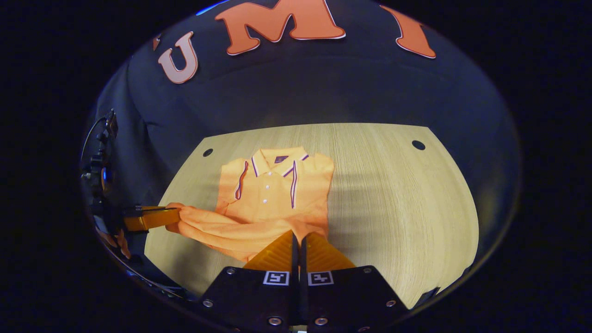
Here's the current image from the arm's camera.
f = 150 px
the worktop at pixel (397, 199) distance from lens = 10.7 in
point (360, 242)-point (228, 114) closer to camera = point (360, 242)
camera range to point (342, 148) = 17.0 in
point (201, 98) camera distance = 18.3 in
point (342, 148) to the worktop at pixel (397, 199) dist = 9.2 in
